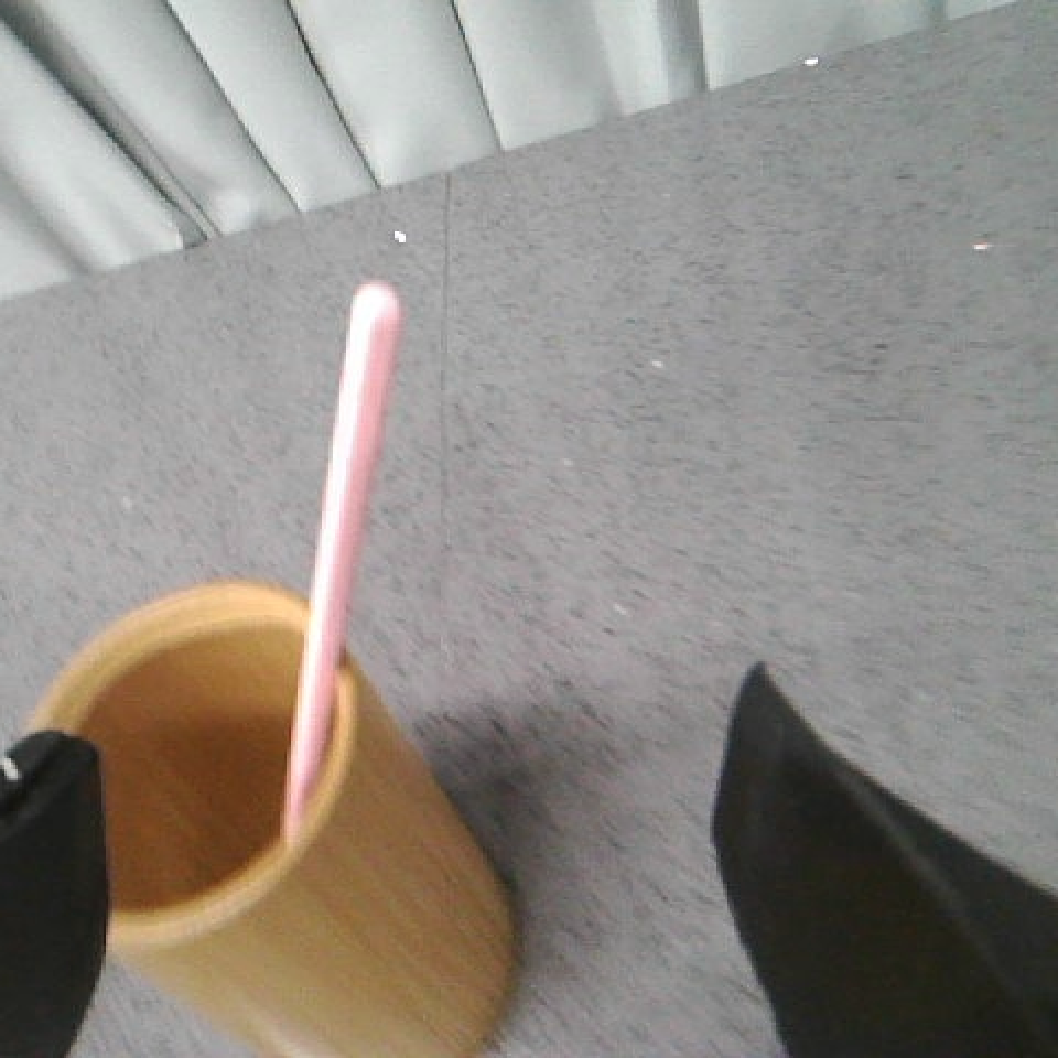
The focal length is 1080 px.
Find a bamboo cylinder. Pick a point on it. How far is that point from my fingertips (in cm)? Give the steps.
Where the fingertips would meet: pixel (408, 801), depth ≈ 11.7 cm
Bamboo cylinder: pixel (355, 937), depth ≈ 23.8 cm
Forward = object depth - fingertip depth = 23.8 - 11.7 = 12.1 cm
Right of the fingertips ≈ -0.8 cm
Down from the fingertips ≈ 6.3 cm
Total distance = √(forward² + right² + down²) = √(12.1² + (-0.8)² + 6.3²) = 13.7 cm
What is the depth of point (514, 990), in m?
0.305
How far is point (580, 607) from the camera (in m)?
0.380
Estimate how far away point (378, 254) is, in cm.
56.6
